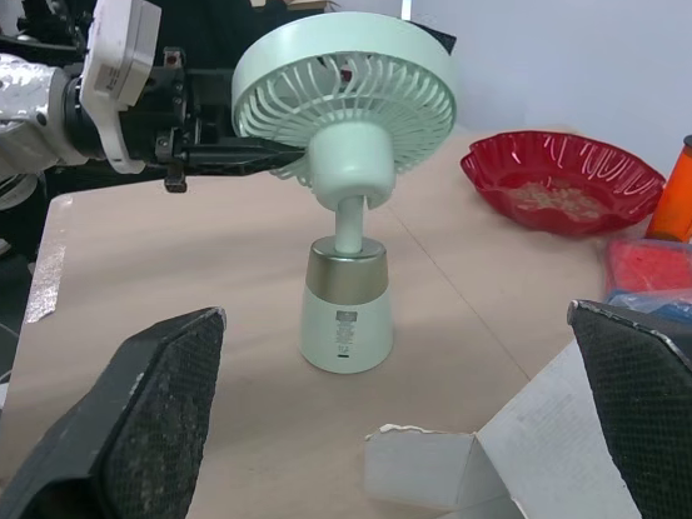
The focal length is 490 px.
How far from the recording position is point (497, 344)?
0.406 metres

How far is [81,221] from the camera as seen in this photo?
22.15 inches

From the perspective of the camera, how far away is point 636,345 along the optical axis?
0.076 m

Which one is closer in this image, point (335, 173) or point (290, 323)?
point (335, 173)

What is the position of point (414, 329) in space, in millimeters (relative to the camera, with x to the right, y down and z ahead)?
(59, 60, 420)

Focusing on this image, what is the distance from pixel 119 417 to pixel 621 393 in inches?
3.02

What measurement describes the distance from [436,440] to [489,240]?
1.050ft

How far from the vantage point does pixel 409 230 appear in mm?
546

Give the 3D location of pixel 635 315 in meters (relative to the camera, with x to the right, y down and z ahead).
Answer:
(0.049, 0.010, 0.081)

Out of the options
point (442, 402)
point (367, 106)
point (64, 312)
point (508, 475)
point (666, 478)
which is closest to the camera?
point (666, 478)

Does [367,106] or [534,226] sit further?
[534,226]

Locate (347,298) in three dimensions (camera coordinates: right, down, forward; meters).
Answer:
(0.001, 0.028, 0.353)

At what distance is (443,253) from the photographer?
0.511 metres

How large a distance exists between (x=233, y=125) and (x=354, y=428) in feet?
0.710

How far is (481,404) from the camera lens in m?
0.357

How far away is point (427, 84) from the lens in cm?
28.1

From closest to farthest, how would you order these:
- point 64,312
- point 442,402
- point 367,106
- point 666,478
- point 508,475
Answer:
point 666,478, point 508,475, point 367,106, point 442,402, point 64,312

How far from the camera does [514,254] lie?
51.1 centimetres

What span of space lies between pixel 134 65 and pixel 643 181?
56.6 centimetres

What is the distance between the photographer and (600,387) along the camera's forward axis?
87 mm

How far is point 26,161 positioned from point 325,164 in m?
0.177

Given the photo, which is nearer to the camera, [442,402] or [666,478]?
[666,478]

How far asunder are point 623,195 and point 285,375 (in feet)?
1.523
